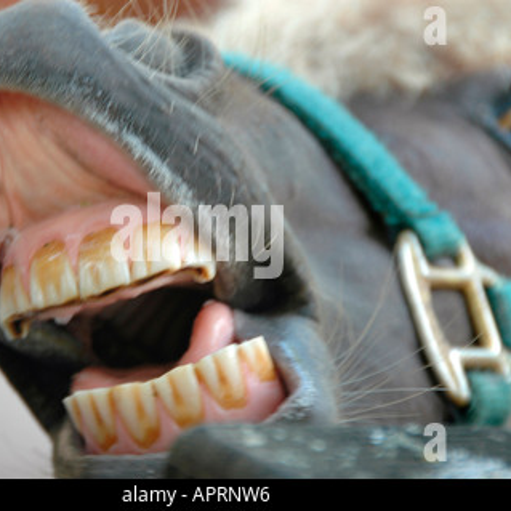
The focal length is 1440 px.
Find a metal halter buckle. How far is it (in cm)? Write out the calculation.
Position in the image: (476, 309)
Edges: (410, 231), (470, 399)
Size in pixels = sqrt((470 - 410)**2 + (399 - 231)**2) = 178 px
Real size ~ 6.0 cm
Distance = focal length * real size / size in pixels = 1440 * 6.0 / 178 = 48.5 cm
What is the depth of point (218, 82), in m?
0.46
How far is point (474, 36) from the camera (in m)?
0.56
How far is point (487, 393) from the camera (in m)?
0.47
